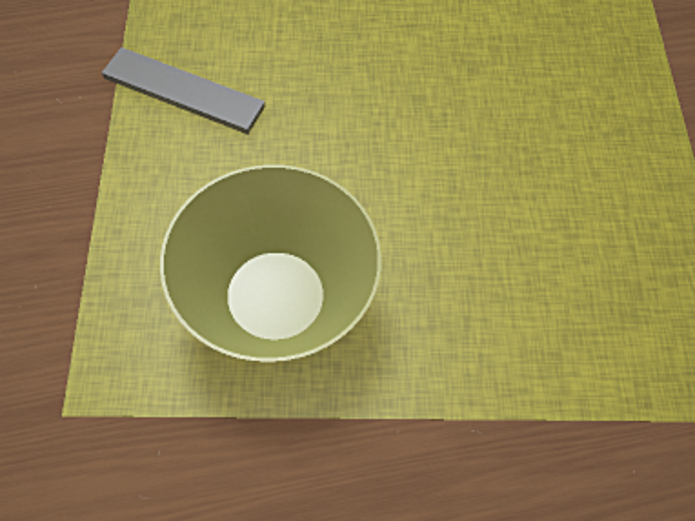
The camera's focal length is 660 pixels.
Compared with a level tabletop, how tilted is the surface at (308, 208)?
60 deg
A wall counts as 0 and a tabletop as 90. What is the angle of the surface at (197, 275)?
31 deg
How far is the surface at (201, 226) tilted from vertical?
29 deg
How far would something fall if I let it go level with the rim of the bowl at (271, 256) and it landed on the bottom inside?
0.048 m
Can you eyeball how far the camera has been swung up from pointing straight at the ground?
28 deg
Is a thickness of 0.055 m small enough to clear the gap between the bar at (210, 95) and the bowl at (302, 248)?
yes
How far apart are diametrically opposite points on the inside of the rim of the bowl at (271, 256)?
0.112 m
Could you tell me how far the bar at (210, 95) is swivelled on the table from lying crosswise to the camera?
24 deg
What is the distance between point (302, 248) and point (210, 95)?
0.140 m
